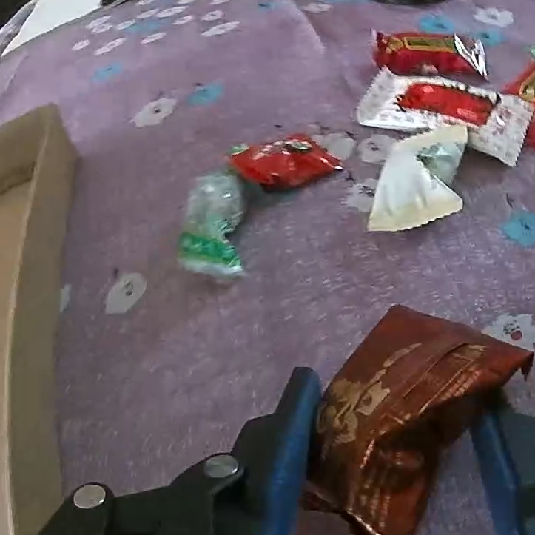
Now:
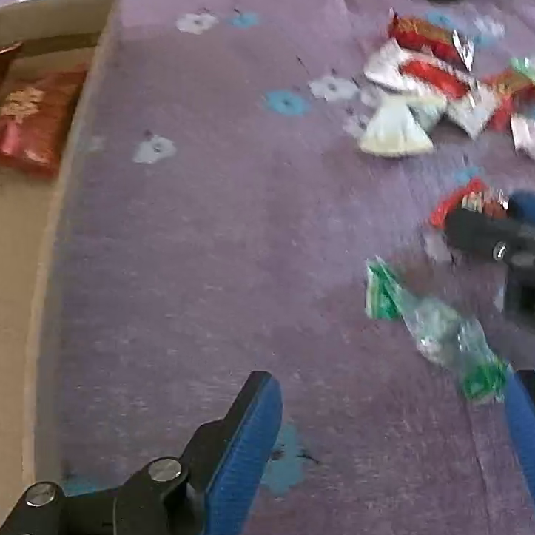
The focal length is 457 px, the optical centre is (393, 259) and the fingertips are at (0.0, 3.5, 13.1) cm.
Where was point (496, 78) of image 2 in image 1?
[520, 80]
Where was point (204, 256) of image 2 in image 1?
[204, 427]
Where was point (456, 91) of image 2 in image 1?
[476, 112]
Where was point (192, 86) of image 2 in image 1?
[158, 195]
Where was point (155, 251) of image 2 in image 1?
[146, 430]
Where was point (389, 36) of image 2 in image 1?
[378, 64]
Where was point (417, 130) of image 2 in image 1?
[437, 184]
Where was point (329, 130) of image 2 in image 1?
[328, 211]
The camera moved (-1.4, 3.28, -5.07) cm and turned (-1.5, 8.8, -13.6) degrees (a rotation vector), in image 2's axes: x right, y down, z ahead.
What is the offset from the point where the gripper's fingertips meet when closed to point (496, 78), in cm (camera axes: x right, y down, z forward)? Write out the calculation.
In image 1: (520, 80)
Lens distortion: too large to triangulate
Estimated depth: about 26.5 cm
Right of the camera: about 6.4 cm
Down from the camera: about -11.3 cm
Offset = (right, down, depth) - fingertips = (6.4, -11.3, 26.5) - (0.0, 3.5, 13.1) = (6.4, -14.8, 13.4) cm
Would closing now pinch that exact spot? no
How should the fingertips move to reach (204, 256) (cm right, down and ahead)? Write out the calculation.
In image 1: (204, 427)
Lens distortion: too large to triangulate
Estimated depth: about 16.6 cm
Right of the camera: about -7.3 cm
Down from the camera: about -0.1 cm
Offset = (right, down, depth) - fingertips = (-7.3, -0.1, 16.6) - (0.0, 3.5, 13.1) = (-7.3, -3.6, 3.5) cm
Would closing now pinch that exact spot? no
